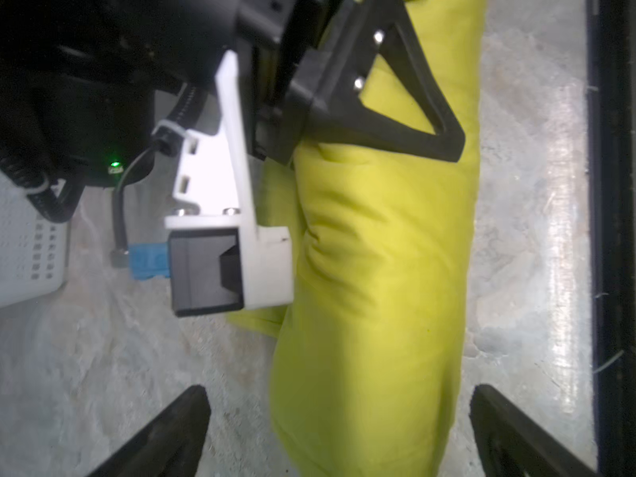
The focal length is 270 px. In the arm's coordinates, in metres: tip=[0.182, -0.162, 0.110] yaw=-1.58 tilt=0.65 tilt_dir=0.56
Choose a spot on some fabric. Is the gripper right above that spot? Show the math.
Fabric: at (376, 211)
Going straight down, the gripper lands at: (349, 381)
Gap right in the picture: about 0.011 m
Gap up in the picture: about 0.063 m
Picture right, in the arm's axes = (cos(yaw), sin(yaw)) = (cos(-1.58), sin(-1.58)) = (-0.009, -1.000)
Picture up, in the arm's axes = (-sin(yaw), cos(yaw)) = (1.000, -0.009)
Move = gap right * picture right + gap up * picture up = 0.011 * (-0.009, -1.000) + 0.063 * (1.000, -0.009) = (0.063, -0.012) m
Target = tip + move = (0.182, -0.162) + (0.063, -0.012) = (0.245, -0.174) m
Distance to move = sqrt(0.063^2 + (-0.012)^2) = 0.064 m
Lined up (within 0.02 m)? 0.064 >= 0.02, so no
